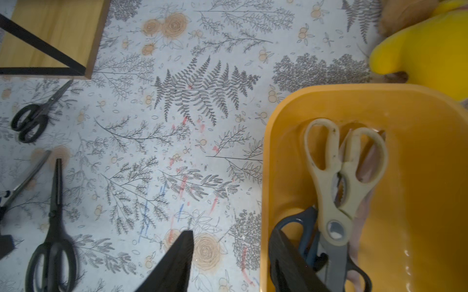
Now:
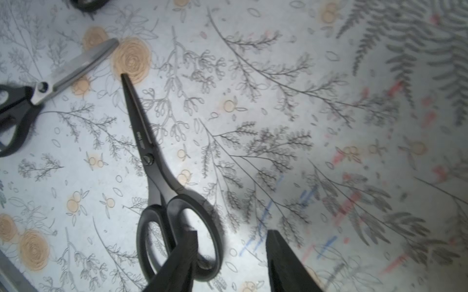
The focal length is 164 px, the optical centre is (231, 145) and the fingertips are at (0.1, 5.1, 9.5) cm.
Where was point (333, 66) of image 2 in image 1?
[156, 121]
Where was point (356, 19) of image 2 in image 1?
[160, 98]
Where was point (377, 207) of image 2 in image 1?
[196, 179]
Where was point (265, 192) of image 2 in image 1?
[142, 197]
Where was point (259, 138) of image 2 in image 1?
[132, 169]
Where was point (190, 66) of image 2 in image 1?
[90, 148]
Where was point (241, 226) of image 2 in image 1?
[135, 223]
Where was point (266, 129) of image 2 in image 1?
[134, 163]
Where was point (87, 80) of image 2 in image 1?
[34, 179]
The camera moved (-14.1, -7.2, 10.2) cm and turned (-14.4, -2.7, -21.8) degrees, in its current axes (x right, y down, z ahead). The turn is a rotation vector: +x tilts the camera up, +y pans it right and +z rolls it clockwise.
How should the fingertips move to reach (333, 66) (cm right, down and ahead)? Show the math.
Same point in image 1: (156, 121)
Lens distortion: small
Without the rotation = (156, 121) rotated by (14.4, 2.7, 21.8) degrees = (182, 51)
Disparity in x = 182 − 333 = -151 px
Pixels from centre = 182 − 231 = -49 px
Depth = (focal length × move right − pixels from centre × move ahead) ÷ disparity = (164 × (-14.1) − (-49) × 10.2) ÷ (-151) = (-2312.4 − (-499.8)) ÷ (-151) = -1812.6 ÷ (-151) = 12.0 cm
Right of the camera ≈ 7.5 cm
Down from the camera ≈ -5.4 cm
From the fingertips = (right, down, depth) − fingertips = (7.5, -5.4, 12.0) − (0.1, 5.1, 9.5) = (7.4, -10.5, 2.5) cm
Between the fingers? no
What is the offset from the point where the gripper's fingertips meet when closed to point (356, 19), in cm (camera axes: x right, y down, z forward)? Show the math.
Same point in image 1: (160, 98)
Lens distortion: small
Without the rotation = (160, 98) rotated by (14.4, 2.7, 21.8) degrees = (193, 25)
Disparity in x = 193 − 356 = -163 px
Pixels from centre = 193 − 231 = -38 px
Depth = (focal length × move right − pixels from centre × move ahead) ÷ disparity = (164 × (-14.1) − (-38) × 10.2) ÷ (-163) = (-2312.4 − (-387.6)) ÷ (-163) = -1924.8 ÷ (-163) = 11.8 cm
Right of the camera ≈ 9.0 cm
Down from the camera ≈ -8.5 cm
From the fingertips = (right, down, depth) − fingertips = (9.0, -8.5, 11.8) − (0.1, 5.1, 9.5) = (8.9, -13.6, 2.3) cm
Between the fingers? no
